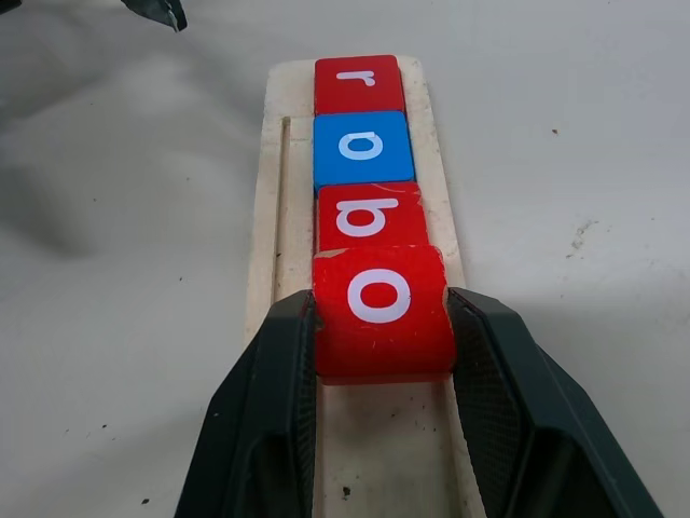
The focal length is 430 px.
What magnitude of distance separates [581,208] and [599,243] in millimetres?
13

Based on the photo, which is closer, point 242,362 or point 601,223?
point 242,362

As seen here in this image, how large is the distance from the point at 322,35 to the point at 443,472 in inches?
6.86

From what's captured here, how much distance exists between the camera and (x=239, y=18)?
195mm

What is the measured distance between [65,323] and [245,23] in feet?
0.49

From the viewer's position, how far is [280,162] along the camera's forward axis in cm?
14.3

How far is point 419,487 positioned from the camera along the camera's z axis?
0.306 ft

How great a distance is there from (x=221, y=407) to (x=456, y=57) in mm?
165

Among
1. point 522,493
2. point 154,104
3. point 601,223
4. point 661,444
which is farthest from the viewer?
point 154,104

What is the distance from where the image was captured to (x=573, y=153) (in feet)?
0.47

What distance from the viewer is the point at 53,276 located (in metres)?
0.13

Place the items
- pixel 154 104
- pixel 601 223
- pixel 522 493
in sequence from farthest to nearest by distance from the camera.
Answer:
pixel 154 104 > pixel 601 223 > pixel 522 493

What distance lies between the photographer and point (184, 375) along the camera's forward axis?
4.42 inches

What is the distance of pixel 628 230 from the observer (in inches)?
5.05

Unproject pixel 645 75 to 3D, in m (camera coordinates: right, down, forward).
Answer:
(0.119, -0.071, 0.165)

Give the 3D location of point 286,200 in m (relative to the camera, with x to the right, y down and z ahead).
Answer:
(-0.017, -0.018, 0.135)

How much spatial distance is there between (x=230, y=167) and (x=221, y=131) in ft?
0.06

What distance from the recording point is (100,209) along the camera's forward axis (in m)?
0.14

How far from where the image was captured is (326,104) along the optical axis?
0.15m

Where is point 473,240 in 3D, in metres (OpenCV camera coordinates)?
(0.040, -0.005, 0.128)

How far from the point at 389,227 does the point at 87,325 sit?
0.296ft

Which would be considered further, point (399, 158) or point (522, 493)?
point (399, 158)

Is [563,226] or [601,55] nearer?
[563,226]
